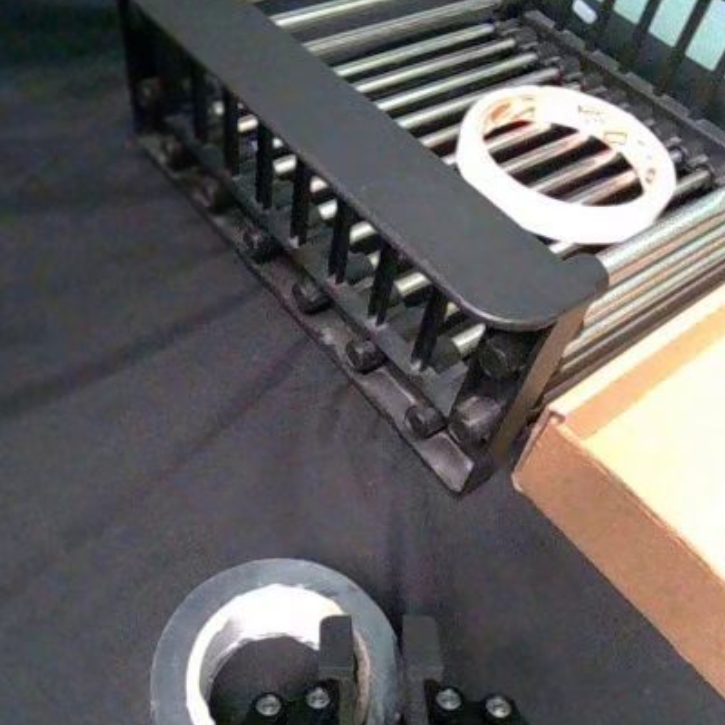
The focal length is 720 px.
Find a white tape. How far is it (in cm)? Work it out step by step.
Pixel: (542, 106)
Edges: (461, 126), (668, 204)
Span in the image = sqrt((668 - 461)^2 + (204 - 126)^2) = 221 px
True span ≈ 9.2 cm
Depth = focal length * true span / span in the image = 720 * 9.2 / 221 = 30.0 cm
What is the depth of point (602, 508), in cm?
20.3
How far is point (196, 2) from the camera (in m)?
0.219
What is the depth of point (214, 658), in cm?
18.4
